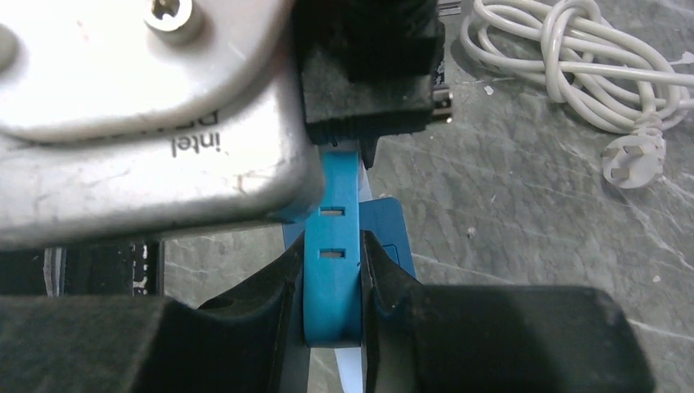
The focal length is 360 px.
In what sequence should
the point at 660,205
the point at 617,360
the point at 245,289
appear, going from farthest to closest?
the point at 660,205
the point at 245,289
the point at 617,360

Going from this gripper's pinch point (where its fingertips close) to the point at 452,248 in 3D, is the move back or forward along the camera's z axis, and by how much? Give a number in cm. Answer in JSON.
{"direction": "forward", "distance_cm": 10.4}

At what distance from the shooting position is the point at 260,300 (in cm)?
7.7

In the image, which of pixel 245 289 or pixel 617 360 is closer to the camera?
pixel 617 360

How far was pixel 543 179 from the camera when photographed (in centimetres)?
26.2

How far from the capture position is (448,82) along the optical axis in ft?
0.918

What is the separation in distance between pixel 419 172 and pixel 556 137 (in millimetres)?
109

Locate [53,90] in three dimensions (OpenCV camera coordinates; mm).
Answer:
(-30, -10, 35)

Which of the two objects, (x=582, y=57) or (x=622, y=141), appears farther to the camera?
(x=582, y=57)

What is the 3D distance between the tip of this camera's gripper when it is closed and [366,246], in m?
0.029

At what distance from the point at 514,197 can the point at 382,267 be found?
193mm

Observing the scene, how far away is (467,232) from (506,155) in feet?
0.220

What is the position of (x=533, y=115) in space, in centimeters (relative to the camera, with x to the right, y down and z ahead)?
(13.9, -6.1, 27.2)

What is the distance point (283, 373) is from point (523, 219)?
22.5 cm

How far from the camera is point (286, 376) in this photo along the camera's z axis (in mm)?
86

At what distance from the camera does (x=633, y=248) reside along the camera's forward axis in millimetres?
250

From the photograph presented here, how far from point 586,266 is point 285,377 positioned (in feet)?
0.802

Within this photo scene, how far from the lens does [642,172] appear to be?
225mm

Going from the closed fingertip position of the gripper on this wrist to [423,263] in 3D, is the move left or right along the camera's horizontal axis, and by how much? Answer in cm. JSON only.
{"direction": "right", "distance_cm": 5.5}

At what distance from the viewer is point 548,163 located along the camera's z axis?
26.4 centimetres

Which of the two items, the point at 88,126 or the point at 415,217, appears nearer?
the point at 88,126

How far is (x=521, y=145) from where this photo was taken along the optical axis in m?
0.268

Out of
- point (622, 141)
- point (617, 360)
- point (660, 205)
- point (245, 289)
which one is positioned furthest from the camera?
point (660, 205)

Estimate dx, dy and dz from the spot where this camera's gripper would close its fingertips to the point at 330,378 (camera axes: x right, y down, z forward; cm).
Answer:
(-1.0, 10.5, 8.9)

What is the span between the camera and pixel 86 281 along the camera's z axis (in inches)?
9.96

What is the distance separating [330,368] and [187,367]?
22.1 cm

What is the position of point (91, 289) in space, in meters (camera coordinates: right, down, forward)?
(-0.188, 0.068, 0.252)
